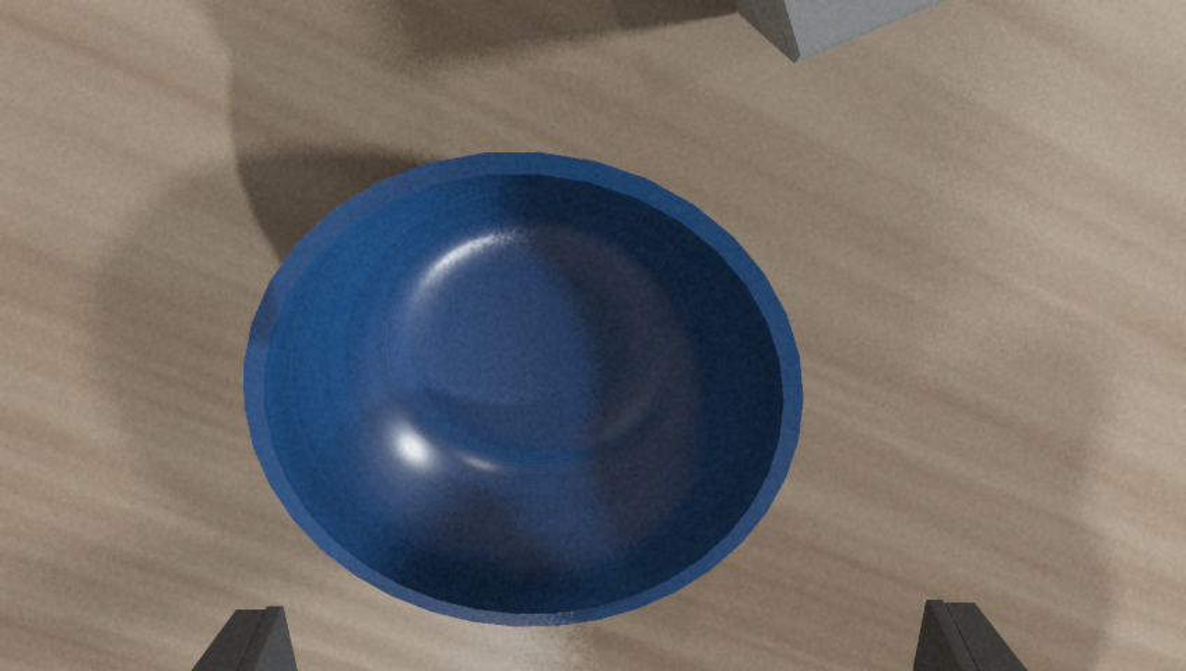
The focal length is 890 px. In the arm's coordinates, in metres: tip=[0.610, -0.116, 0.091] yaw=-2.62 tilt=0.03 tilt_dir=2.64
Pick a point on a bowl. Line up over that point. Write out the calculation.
Bowl: pixel (523, 389)
Spot straight below the gripper: (597, 423)
Error right in the picture ≈ -0.014 m
Error up in the picture ≈ 0.008 m
Picture right, in the arm's axes = (cos(yaw), sin(yaw)) = (cos(-2.62), sin(-2.62)) = (-0.867, -0.498)
Picture up, in the arm's axes = (-sin(yaw), cos(yaw)) = (0.498, -0.867)
Move = error right × picture right + error up × picture up = -0.014 × (-0.867, -0.498) + 0.008 × (0.498, -0.867) = (0.016, 0.000) m
Goal = tip + move = (0.610, -0.116) + (0.016, 0.000) = (0.626, -0.116) m
Distance to move = √(0.016² + 0.000²) = 0.016 m
Lined up before moving (within 0.02 m)? 0.016 < 0.02, so yes
